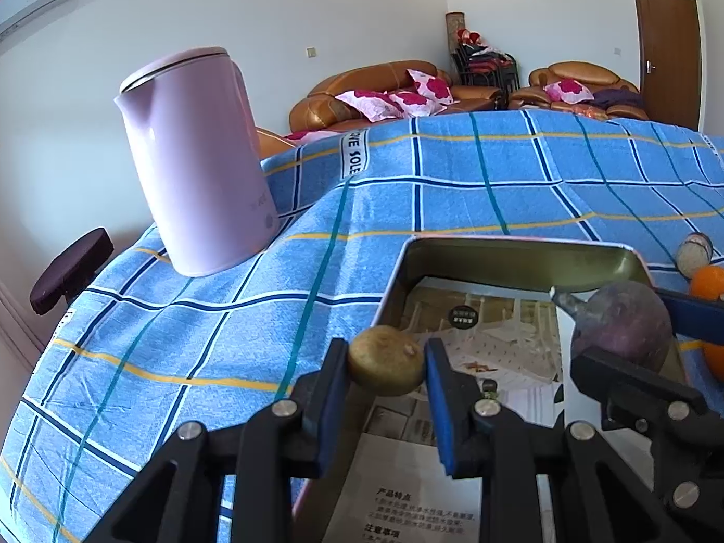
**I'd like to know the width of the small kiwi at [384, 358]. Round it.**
approximately 3 centimeters

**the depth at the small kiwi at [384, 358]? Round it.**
approximately 10 centimeters

